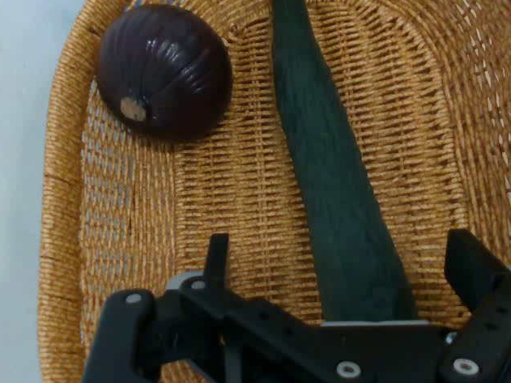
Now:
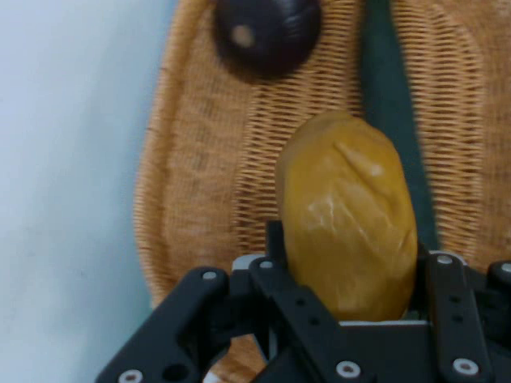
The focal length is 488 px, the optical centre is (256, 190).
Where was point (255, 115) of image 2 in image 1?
[185, 189]
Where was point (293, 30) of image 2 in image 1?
[190, 85]
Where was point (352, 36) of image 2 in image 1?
[272, 67]
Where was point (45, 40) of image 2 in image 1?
out of view
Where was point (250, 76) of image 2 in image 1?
[169, 143]
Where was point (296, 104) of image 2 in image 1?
[228, 163]
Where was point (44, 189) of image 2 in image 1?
out of view
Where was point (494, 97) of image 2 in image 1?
[460, 98]
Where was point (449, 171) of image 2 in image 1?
[426, 207]
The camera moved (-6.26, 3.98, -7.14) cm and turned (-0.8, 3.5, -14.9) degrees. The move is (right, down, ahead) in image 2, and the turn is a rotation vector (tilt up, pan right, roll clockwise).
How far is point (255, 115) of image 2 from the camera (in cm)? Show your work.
In image 1: (185, 189)
Lens distortion: small
Without the rotation = (185, 189) rotated by (0.8, -3.5, 14.9) degrees = (158, 160)
Parallax in x = 158 − 255 = -97 px
Pixels from centre = 158 − 256 = -98 px
Depth = (focal length × move right − pixels from centre × move ahead) / parallax = (488 × (-6.26) − (-98) × (-7.14)) / (-97) = (-3054.88 − 699.72) / (-97) = -3754.6 / (-97) = 38.7 cm
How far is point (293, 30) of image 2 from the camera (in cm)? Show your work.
In image 1: (190, 85)
Lens distortion: small
Without the rotation = (190, 85) rotated by (0.8, -3.5, 14.9) degrees = (190, 60)
Parallax in x = 190 − 293 = -103 px
Pixels from centre = 190 − 256 = -66 px
Depth = (focal length × move right − pixels from centre × move ahead) / parallax = (488 × (-6.26) − (-66) × (-7.14)) / (-103) = (-3054.88 − 471.24) / (-103) = -3526.12 / (-103) = 34.2 cm
